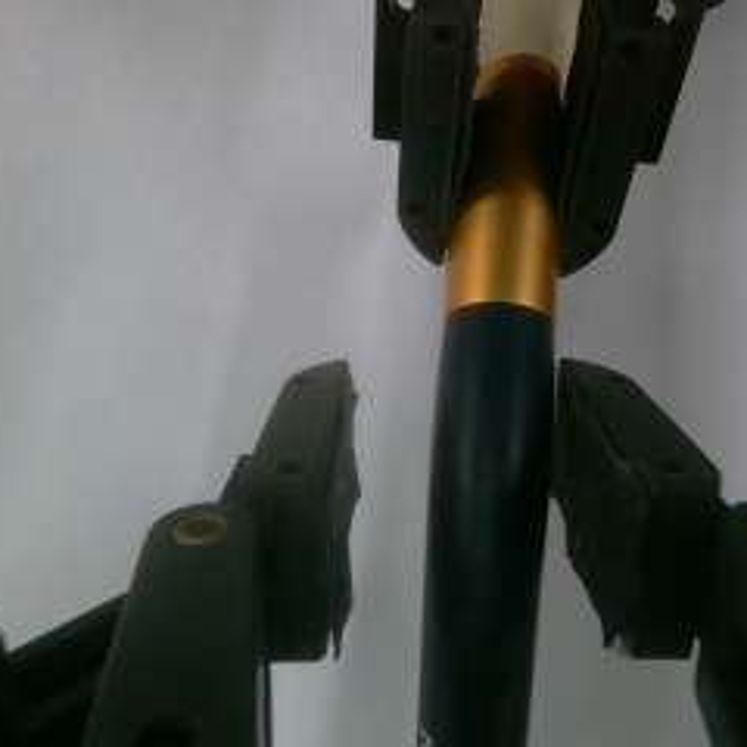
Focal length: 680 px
The width across the copper ferrule at (505, 241) works out to 1.4 centimeters.
